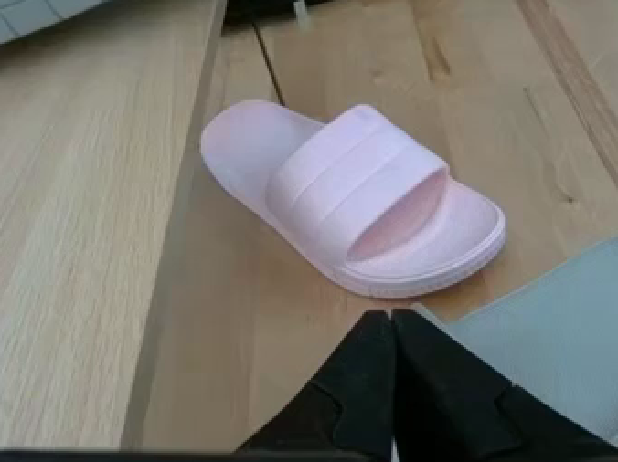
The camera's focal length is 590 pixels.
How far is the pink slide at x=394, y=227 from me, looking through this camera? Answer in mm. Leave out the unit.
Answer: 356
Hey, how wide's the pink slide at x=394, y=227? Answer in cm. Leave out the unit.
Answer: 9.9
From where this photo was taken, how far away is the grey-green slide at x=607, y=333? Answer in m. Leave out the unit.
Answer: 0.287
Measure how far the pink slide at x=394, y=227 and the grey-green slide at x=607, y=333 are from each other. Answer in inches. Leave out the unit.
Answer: 5.1
